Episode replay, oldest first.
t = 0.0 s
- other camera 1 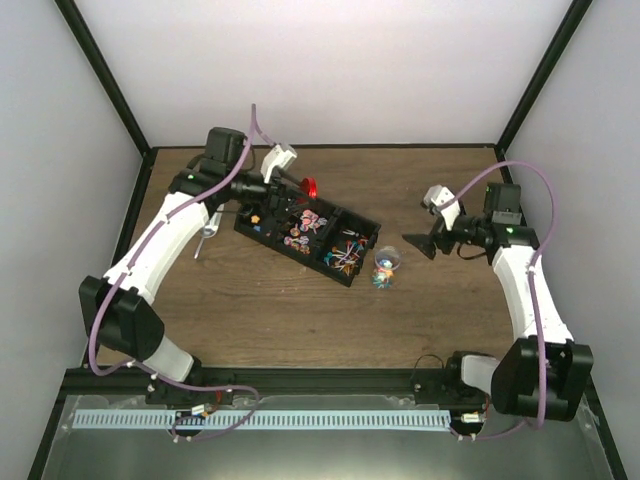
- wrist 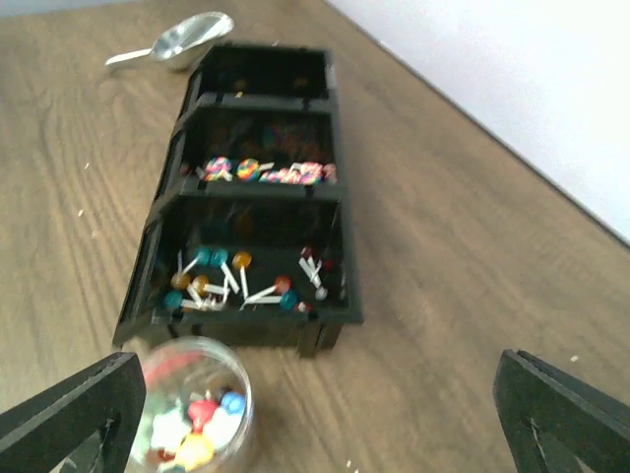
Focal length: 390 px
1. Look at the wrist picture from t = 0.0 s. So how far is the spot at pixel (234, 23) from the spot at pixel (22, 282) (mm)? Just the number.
527
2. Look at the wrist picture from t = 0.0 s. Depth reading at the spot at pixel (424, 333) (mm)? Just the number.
345
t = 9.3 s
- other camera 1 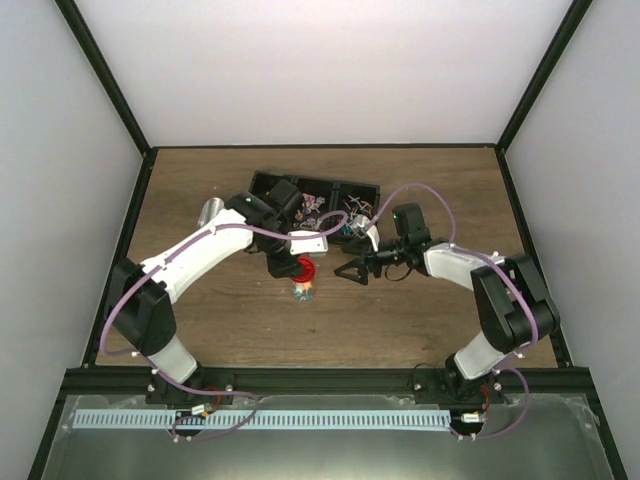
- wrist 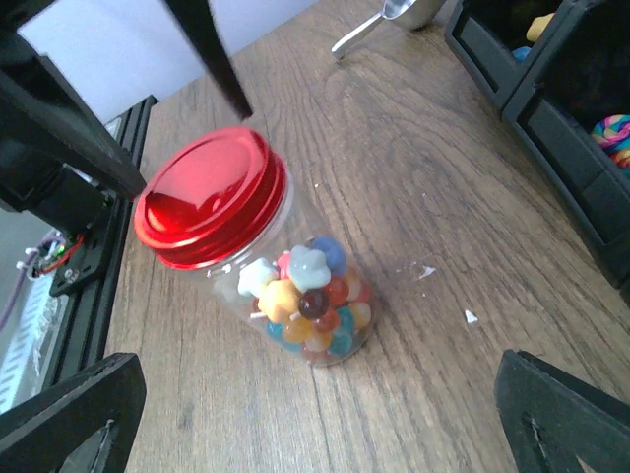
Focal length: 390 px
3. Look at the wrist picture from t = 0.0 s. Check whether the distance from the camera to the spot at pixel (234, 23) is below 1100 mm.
Yes.
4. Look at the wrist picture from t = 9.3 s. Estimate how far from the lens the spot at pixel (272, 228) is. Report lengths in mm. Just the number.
144
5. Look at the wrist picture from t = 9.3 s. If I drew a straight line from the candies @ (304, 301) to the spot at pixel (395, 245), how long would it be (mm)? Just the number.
96
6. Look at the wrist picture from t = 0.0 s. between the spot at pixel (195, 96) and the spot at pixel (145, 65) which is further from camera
spot at pixel (145, 65)
